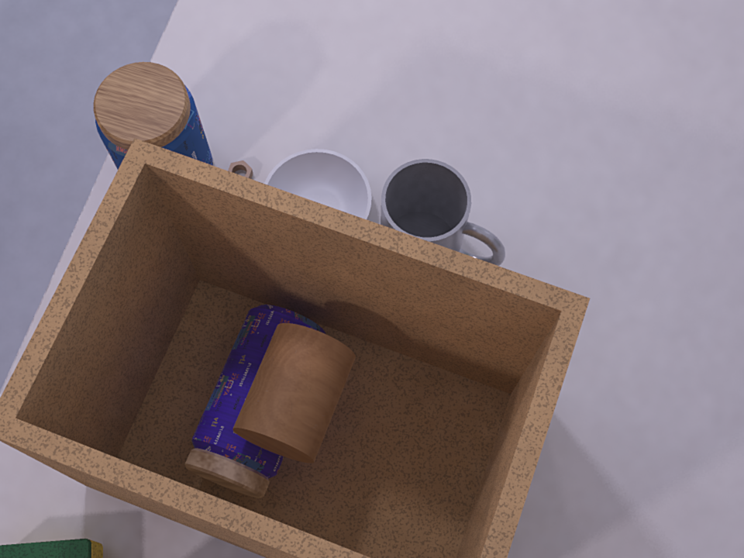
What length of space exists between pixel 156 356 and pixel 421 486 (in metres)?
0.232

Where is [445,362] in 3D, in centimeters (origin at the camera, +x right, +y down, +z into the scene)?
(5.8, 6.6, 77.5)

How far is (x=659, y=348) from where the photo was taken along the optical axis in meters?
0.806

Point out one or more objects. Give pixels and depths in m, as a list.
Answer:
- mug (434, 207): 0.826 m
- jar (149, 112): 0.744 m

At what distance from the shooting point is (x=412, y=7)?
3.004 ft

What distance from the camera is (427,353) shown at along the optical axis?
2.531 feet

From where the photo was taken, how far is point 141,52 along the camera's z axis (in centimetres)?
184.0

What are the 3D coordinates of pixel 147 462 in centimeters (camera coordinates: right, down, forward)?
(-17.5, 14.3, 76.9)

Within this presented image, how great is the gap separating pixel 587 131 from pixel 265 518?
0.491m

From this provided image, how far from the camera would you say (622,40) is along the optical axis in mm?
905

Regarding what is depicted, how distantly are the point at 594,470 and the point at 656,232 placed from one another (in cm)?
21.3

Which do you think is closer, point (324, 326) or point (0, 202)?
point (324, 326)

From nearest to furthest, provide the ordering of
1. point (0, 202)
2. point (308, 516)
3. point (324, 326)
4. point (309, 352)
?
point (309, 352) → point (308, 516) → point (324, 326) → point (0, 202)

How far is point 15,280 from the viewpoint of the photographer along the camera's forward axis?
5.529 ft

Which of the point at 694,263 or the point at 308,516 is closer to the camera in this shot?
the point at 308,516

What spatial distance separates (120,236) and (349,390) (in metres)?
0.249

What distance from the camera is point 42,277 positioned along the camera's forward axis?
5.538ft

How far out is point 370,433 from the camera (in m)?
0.777
